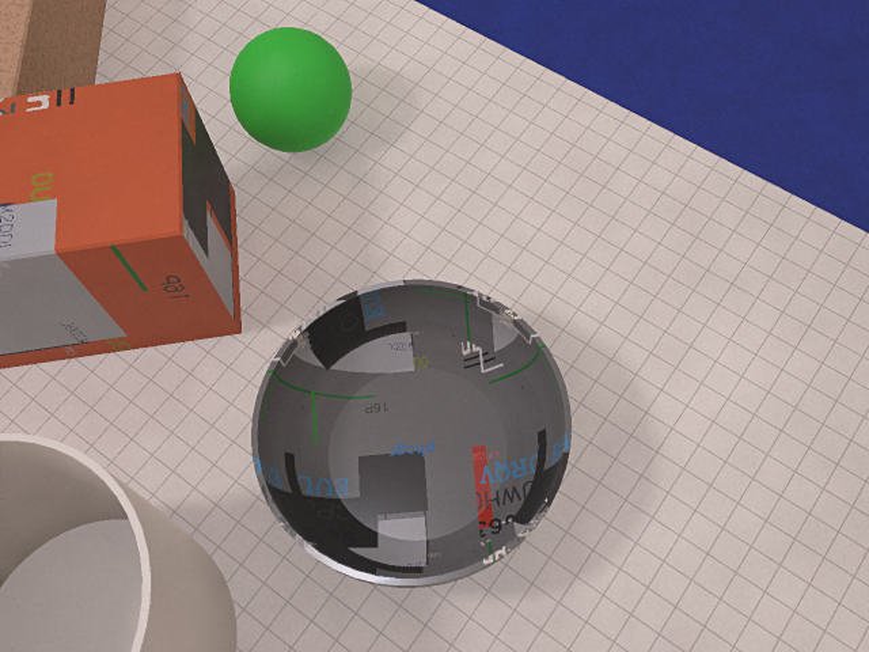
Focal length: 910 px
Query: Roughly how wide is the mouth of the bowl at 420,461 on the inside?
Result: roughly 8.6 centimetres
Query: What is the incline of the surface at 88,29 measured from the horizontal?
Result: roughly 90 degrees
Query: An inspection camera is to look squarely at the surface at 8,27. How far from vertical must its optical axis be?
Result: roughly 0 degrees
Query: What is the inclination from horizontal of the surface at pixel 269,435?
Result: roughly 75 degrees
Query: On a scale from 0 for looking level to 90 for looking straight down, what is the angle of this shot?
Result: roughly 65 degrees
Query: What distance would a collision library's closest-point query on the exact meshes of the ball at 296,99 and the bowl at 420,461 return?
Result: roughly 7.0 centimetres
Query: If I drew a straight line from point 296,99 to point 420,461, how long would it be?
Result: roughly 12.6 centimetres
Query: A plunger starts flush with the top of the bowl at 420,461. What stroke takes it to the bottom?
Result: roughly 2.7 centimetres
